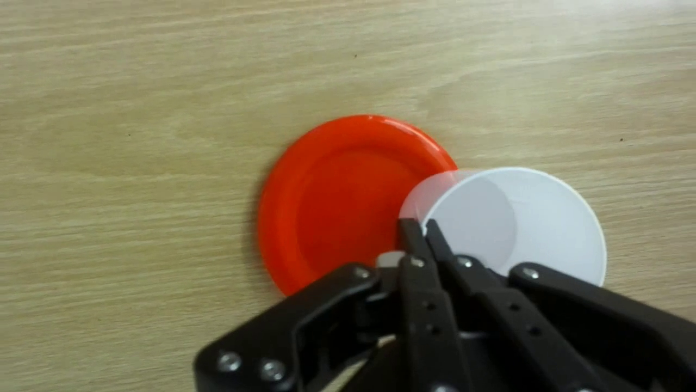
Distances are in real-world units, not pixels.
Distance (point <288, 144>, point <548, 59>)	0.182 m
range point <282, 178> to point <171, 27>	0.105 m
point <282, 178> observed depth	0.243 m
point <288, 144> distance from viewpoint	0.248 m
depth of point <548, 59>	0.266 m
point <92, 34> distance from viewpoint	0.220 m
